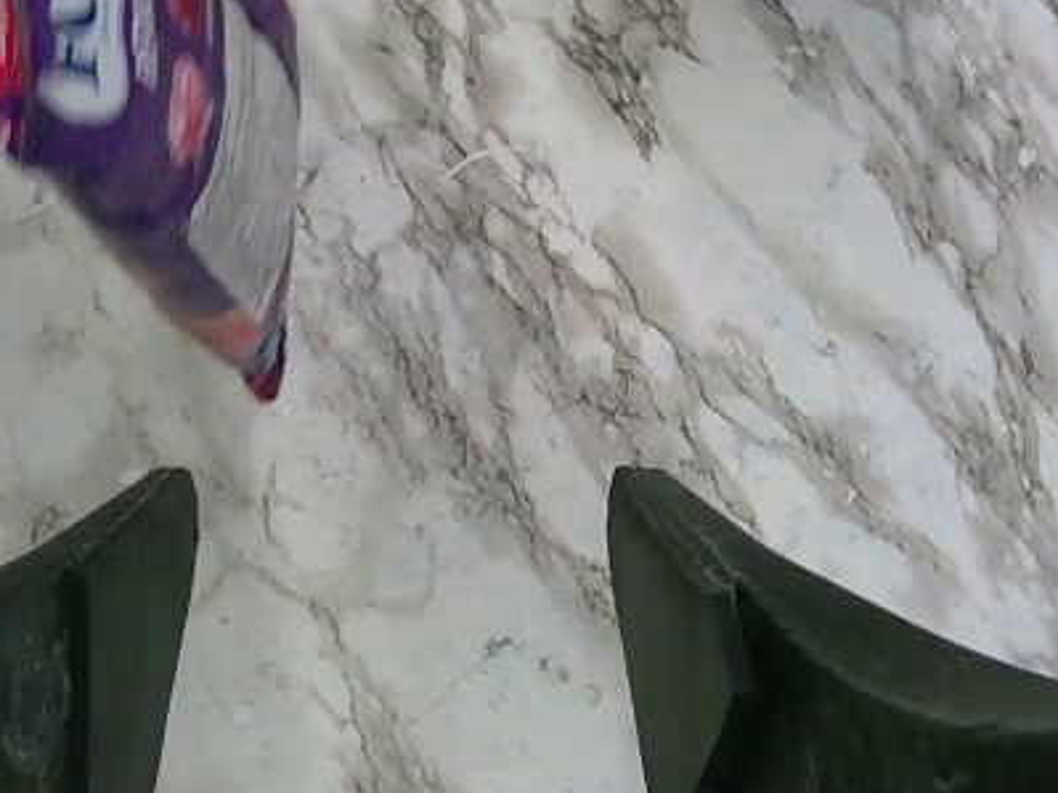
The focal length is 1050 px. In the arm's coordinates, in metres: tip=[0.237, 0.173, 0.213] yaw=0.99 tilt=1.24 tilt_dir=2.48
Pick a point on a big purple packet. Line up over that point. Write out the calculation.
Big purple packet: at (131, 22)
Spot straight below the gripper: (282, 630)
Error right in the picture ≈ -0.044 m
Error up in the picture ≈ 0.068 m
Picture right, in the arm's axes = (cos(yaw), sin(yaw)) = (cos(0.99), sin(0.99)) = (0.549, 0.836)
Picture up, in the arm's axes = (-sin(yaw), cos(yaw)) = (-0.836, 0.549)
Move = error right × picture right + error up × picture up = -0.044 × (0.549, 0.836) + 0.068 × (-0.836, 0.549) = (-0.081, 0.001) m
Goal = tip + move = (0.237, 0.173) + (-0.081, 0.001) = (0.156, 0.174) m
Distance to move = √((-0.081)² + 0.001²) = 0.081 m
Lined up before the move (within 0.02 m)? 0.081 ≥ 0.02, so no
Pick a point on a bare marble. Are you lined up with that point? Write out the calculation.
Bare marble: at (902, 253)
Spot straight below the gripper: (282, 630)
Error right in the picture ≈ 0.249 m
Error up in the picture ≈ 0.155 m
Picture right, in the arm's axes = (cos(yaw), sin(yaw)) = (cos(0.99), sin(0.99)) = (0.549, 0.836)
Picture up, in the arm's axes = (-sin(yaw), cos(yaw)) = (-0.836, 0.549)
Move = error right × picture right + error up × picture up = 0.249 × (0.549, 0.836) + 0.155 × (-0.836, 0.549) = (0.007, 0.293) m
Goal = tip + move = (0.237, 0.173) + (0.007, 0.293) = (0.244, 0.466) m
Distance to move = √(0.007² + 0.293²) = 0.293 m
Lined up (within 0.02 m)? 0.293 ≥ 0.02, so no
